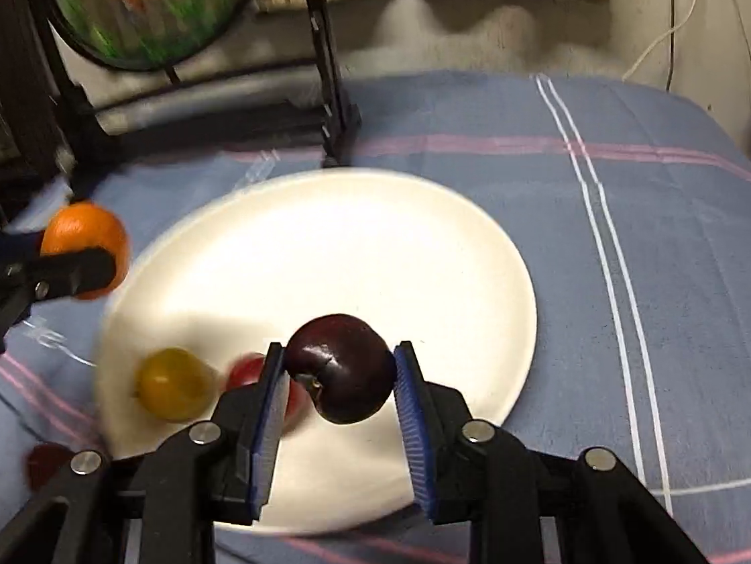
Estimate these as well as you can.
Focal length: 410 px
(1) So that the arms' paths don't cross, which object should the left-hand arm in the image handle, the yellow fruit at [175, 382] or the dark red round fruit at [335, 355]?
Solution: the yellow fruit
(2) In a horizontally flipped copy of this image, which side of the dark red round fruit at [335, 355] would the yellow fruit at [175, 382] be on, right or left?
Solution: right
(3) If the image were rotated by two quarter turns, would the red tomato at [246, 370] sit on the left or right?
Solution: right
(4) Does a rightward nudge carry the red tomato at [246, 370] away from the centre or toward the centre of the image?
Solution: toward the centre
